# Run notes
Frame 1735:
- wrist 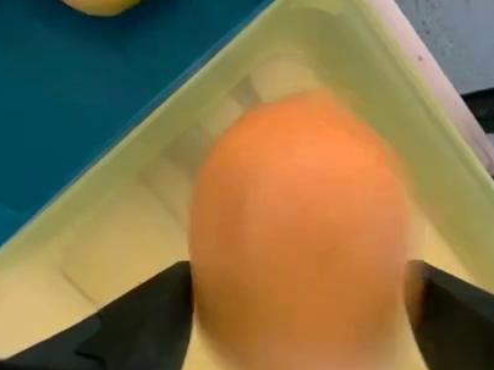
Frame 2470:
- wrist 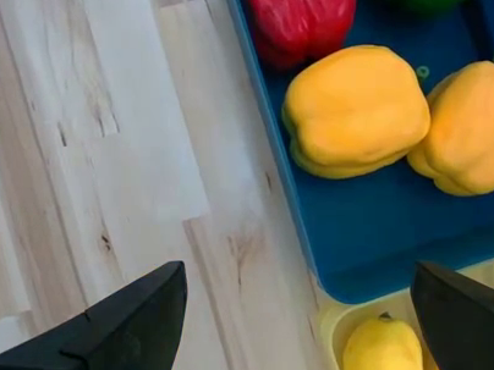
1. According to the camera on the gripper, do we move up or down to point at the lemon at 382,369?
down
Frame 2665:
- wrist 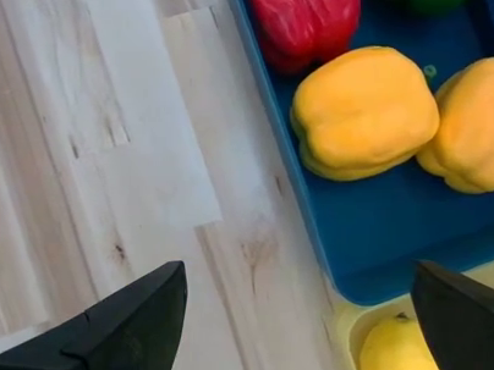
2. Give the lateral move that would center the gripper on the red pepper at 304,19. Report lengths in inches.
0.4 in right
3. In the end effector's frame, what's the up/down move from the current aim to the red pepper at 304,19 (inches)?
3.2 in up
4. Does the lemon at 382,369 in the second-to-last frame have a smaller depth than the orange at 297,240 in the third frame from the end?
no
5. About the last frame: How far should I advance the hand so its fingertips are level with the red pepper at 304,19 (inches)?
6.0 in
